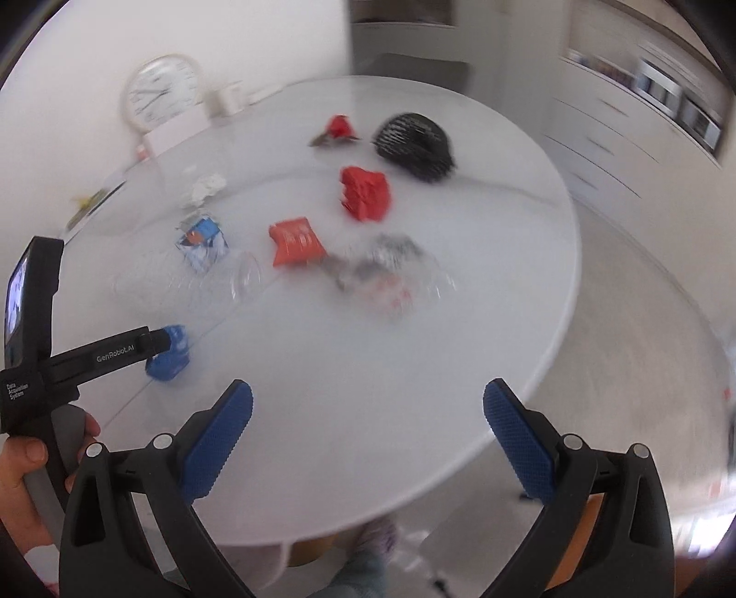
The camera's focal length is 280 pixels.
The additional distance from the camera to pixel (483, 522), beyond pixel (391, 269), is 47 centimeters.
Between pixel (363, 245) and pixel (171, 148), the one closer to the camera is pixel (363, 245).
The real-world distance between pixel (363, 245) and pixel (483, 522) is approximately 96 centimeters.
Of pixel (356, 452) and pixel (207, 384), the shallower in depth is pixel (356, 452).
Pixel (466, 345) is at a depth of 23 centimeters.
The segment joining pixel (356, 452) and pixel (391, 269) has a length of 14 centimeters.
